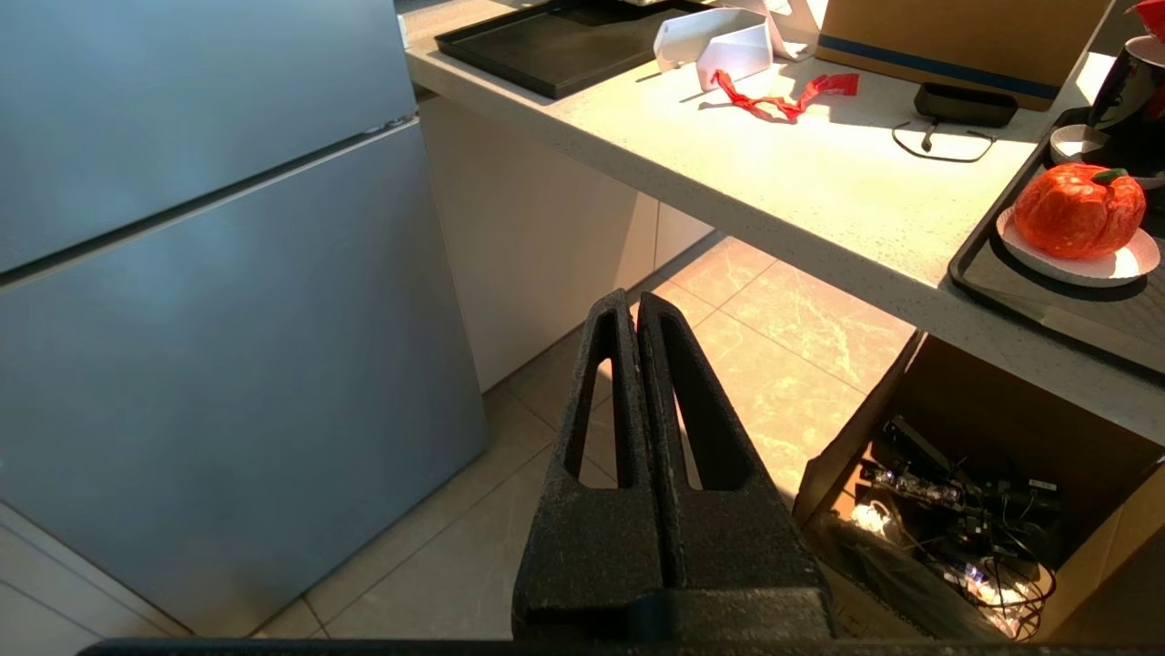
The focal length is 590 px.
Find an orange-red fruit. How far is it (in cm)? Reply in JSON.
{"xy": [1078, 215], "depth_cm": 44.8}
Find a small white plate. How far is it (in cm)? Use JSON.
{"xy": [1114, 270], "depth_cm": 44.4}
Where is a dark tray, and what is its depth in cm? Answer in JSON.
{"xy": [564, 44], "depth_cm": 80.0}
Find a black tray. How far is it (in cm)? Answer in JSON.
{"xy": [1110, 320], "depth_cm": 42.6}
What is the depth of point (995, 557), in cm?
111.1
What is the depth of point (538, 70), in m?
0.743
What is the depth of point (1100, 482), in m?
1.105
